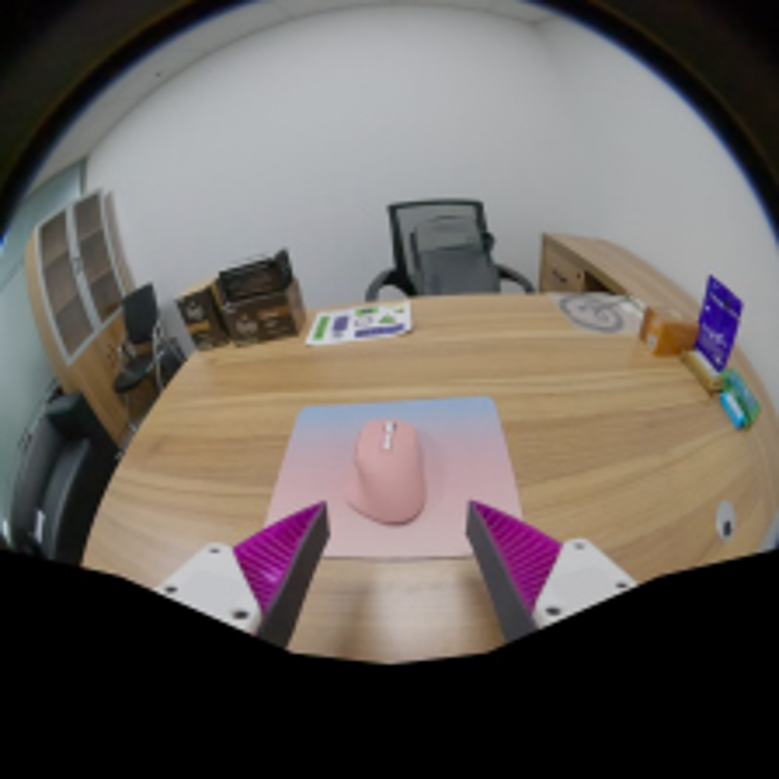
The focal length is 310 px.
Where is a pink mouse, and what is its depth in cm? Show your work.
Position in the image: (384, 481)
Edges: (356, 463), (423, 479)
Size in pixels = √((423 - 356)² + (479 - 463)²) = 69 px
True size ≈ 6.7 cm
Depth = focal length × true size / size in pixels = 310 × 6.7 / 69 = 30.1 cm
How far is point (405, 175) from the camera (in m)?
1.35
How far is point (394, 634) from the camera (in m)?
0.19
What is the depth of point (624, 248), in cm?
103.6
